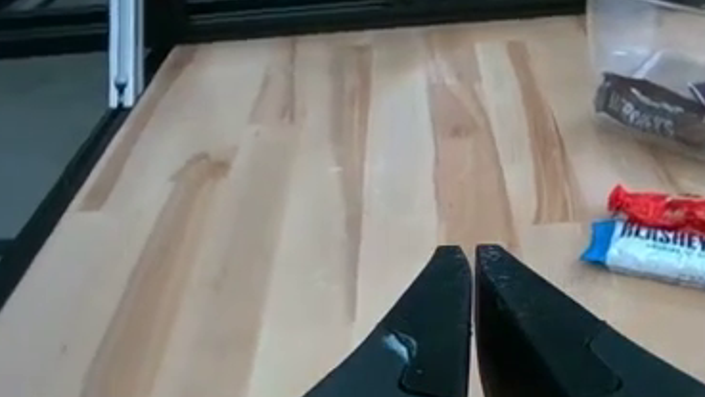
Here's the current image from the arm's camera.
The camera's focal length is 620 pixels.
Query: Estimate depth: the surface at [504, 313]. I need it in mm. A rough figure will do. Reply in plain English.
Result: Roughly 86 mm.
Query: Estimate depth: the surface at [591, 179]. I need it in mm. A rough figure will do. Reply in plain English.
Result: Roughly 365 mm.
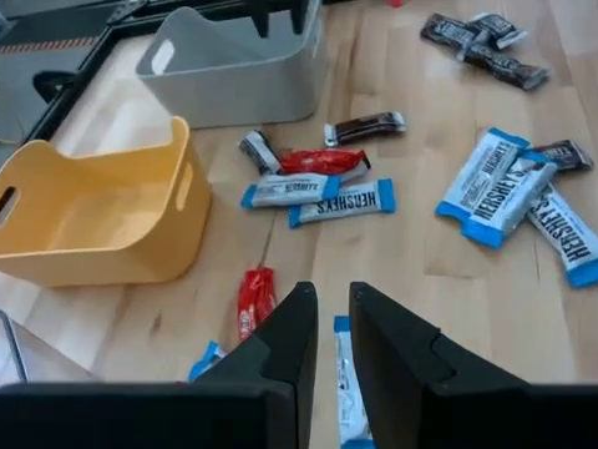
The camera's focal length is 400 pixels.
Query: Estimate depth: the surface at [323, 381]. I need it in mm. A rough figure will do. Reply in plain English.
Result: Roughly 278 mm.
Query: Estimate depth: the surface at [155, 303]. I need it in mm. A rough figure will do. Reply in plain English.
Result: Roughly 350 mm.
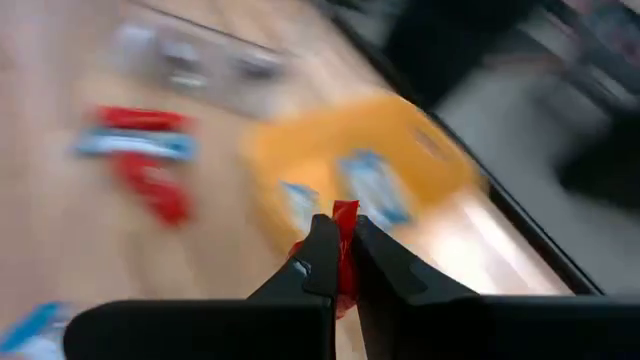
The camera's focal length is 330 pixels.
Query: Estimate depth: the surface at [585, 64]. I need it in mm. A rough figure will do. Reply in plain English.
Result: Roughly 2254 mm.
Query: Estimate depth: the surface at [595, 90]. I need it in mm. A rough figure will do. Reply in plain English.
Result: Roughly 2236 mm.
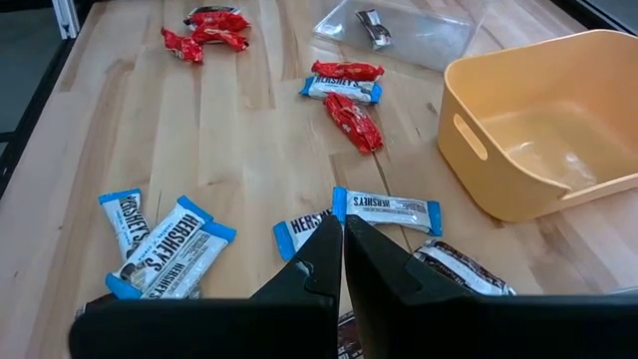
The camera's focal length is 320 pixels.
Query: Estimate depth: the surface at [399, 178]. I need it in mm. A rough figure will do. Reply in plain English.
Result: Roughly 309 mm.
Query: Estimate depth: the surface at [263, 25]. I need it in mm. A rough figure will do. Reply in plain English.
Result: Roughly 481 mm.
